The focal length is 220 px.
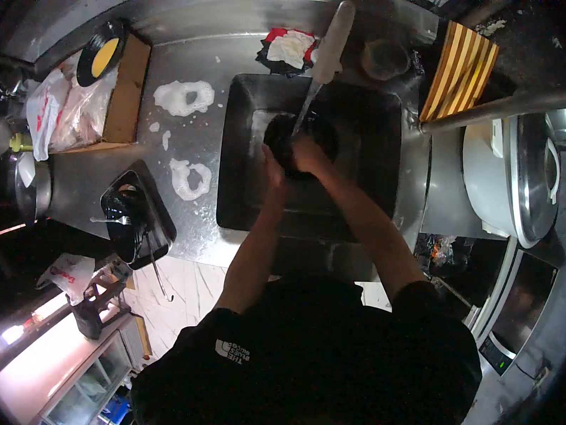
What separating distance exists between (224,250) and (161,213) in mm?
199

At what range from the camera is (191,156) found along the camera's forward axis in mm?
504

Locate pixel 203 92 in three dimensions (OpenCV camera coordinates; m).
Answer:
(-0.201, -0.308, 0.467)

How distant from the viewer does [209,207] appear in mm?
526

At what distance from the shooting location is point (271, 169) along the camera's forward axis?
515 millimetres

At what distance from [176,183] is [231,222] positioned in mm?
348

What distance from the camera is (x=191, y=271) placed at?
142.7cm

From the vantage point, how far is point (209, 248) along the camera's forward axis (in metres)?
0.545

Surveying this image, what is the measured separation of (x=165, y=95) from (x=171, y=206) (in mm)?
313

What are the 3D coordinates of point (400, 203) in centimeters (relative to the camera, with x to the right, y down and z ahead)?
(31.2, -2.2, 51.6)

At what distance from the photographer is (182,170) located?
0.508 meters

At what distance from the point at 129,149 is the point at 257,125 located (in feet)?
1.613

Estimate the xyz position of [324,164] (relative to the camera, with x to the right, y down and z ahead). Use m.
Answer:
(0.100, -0.113, 0.503)

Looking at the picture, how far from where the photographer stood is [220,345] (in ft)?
0.730

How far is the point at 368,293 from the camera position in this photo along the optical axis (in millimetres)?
547

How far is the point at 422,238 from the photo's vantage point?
86.4 cm
